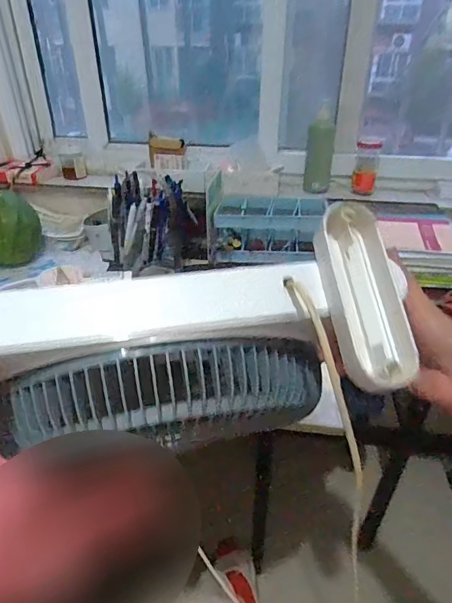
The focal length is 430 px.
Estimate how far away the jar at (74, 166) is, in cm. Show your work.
Edge pixels: (60, 166), (86, 166)
Actual span ≈ 7.1 cm
Span in the image = 86 - 60 = 26 px
Depth = focal length * actual span / span in the image = 430 * 7.1 / 26 = 117.4 cm
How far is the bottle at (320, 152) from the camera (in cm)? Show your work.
Edge pixels: (324, 99), (315, 194)
Actual span ≈ 23.8 cm
Span in the image = sqrt((324 - 315)^2 + (194 - 99)^2) = 95 px
Depth = focal length * actual span / span in the image = 430 * 23.8 / 95 = 107.7 cm
